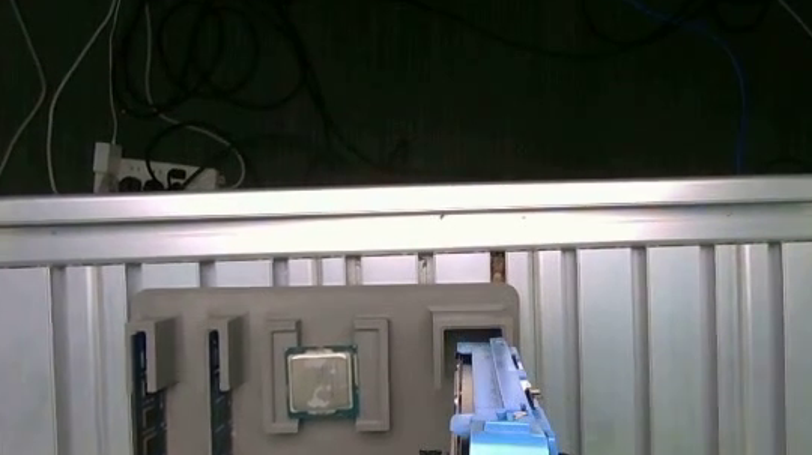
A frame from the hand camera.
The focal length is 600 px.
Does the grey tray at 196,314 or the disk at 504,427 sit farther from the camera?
It would be the grey tray.
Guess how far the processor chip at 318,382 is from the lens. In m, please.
About 0.306 m.
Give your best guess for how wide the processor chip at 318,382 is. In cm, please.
About 3.6 cm.
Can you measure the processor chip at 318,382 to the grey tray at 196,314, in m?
Around 0.075 m, point to point.
